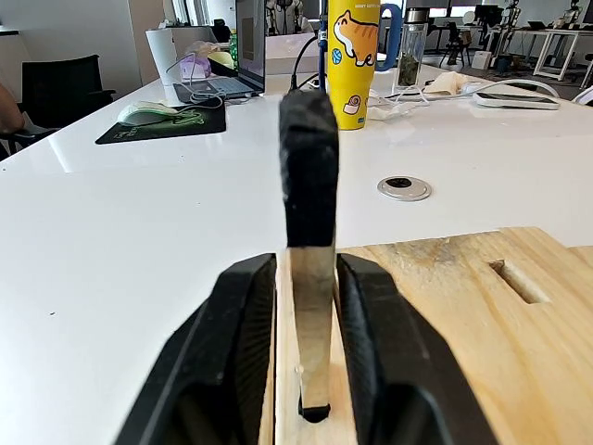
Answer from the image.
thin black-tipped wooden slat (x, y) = (312, 297)
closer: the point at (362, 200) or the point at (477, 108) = the point at (362, 200)
